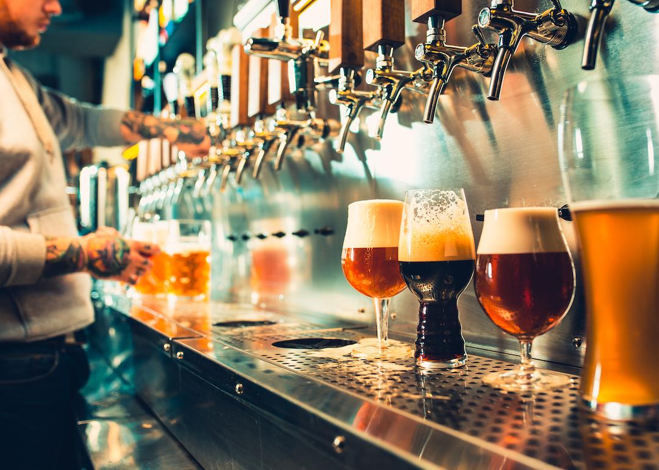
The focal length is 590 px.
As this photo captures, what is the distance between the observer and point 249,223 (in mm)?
2287

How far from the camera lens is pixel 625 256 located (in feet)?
1.87

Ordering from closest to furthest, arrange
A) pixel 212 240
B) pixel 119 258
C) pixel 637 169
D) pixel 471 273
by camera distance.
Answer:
pixel 637 169, pixel 471 273, pixel 119 258, pixel 212 240

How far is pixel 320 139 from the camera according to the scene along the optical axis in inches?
68.4

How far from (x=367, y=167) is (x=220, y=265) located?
4.13ft

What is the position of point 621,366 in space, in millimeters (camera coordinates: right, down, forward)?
(286, 129, 574)

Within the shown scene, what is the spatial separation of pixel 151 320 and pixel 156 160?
1.83m

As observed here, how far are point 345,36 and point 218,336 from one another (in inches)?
27.8

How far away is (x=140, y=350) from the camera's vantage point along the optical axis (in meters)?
1.60

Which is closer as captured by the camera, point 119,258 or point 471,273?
point 471,273

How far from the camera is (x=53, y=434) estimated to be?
1.64m

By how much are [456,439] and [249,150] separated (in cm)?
153

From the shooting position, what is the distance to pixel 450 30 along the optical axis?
47.2 inches

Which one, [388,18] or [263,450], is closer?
[263,450]

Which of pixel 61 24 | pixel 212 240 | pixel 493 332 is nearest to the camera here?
pixel 493 332

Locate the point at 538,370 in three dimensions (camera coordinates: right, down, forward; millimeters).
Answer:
(294, 190, 825)

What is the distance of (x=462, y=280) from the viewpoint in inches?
34.6

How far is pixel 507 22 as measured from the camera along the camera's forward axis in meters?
0.87

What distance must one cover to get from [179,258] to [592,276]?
1756mm

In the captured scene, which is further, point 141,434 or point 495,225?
point 141,434

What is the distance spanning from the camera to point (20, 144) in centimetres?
157

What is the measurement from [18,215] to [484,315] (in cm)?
125

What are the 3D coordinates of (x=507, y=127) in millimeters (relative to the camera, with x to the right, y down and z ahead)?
(320, -193, 1055)
